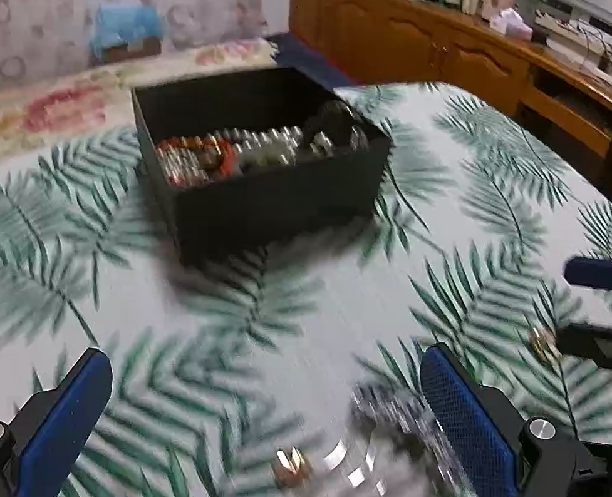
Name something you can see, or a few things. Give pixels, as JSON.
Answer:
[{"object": "small gold ring", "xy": [291, 467]}]

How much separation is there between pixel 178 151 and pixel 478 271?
215 millimetres

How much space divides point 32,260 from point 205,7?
2.05 metres

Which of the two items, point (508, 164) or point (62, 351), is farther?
point (508, 164)

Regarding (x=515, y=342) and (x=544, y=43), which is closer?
(x=515, y=342)

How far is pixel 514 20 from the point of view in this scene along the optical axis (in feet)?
3.61

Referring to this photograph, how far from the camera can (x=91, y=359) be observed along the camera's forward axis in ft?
0.31

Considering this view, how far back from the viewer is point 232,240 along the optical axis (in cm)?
20.1

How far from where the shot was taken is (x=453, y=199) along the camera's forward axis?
0.28 m

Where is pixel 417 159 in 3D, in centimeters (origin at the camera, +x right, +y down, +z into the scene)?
(9.4, -7.3, 30.6)

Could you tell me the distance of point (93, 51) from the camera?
5.005 feet

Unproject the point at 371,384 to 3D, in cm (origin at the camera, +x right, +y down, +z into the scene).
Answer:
(3.1, 6.2, 16.8)

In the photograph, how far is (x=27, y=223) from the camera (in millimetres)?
207

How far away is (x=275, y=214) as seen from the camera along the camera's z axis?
20.2 centimetres

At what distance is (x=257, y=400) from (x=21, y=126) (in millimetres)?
1083

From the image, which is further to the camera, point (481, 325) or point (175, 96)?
point (175, 96)

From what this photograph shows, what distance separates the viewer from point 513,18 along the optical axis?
1.10 m

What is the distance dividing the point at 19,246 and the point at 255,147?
17.0 cm
